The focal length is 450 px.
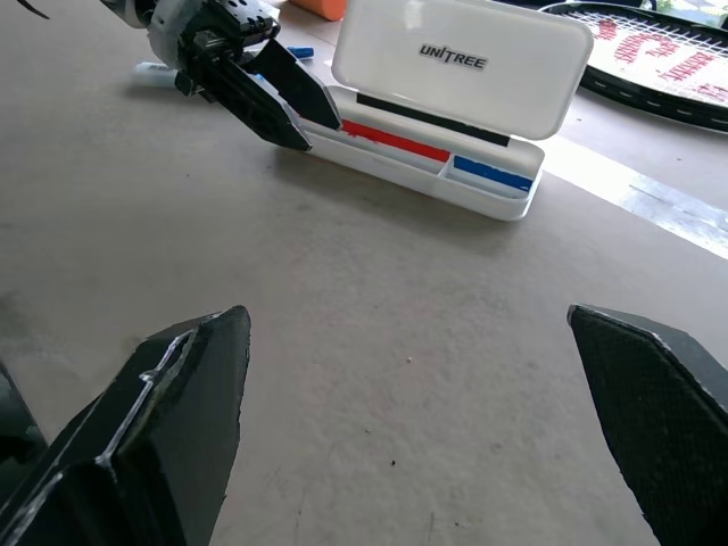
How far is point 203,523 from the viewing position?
0.071m

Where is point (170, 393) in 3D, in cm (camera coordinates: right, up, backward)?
(-2.7, -1.7, -6.4)

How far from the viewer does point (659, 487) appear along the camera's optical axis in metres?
0.071

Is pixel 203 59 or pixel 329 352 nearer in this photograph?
pixel 329 352

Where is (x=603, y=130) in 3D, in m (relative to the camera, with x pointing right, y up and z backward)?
(0.218, 0.130, -0.396)

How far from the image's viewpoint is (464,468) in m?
0.189

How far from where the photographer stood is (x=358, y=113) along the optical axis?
1.129 ft

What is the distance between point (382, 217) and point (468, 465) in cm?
16.0

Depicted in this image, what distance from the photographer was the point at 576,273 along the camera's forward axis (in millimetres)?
270

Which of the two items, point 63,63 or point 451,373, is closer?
point 451,373

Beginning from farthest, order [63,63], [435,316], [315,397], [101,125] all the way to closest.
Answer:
1. [63,63]
2. [101,125]
3. [435,316]
4. [315,397]

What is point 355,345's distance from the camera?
228 mm

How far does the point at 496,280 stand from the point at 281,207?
0.471 ft

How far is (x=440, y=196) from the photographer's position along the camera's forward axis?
30.7 centimetres

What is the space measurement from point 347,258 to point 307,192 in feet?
0.219

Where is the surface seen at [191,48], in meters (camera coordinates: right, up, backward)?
(-0.100, 0.136, -0.265)

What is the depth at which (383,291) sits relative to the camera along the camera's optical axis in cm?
25.2

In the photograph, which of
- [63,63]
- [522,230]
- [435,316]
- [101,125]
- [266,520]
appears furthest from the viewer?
[63,63]

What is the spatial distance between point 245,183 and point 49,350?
15.6cm

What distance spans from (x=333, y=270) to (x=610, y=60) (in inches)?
16.68

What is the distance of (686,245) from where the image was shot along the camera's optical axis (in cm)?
29.4

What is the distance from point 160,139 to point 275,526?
0.952 feet

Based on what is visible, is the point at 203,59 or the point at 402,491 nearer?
the point at 402,491
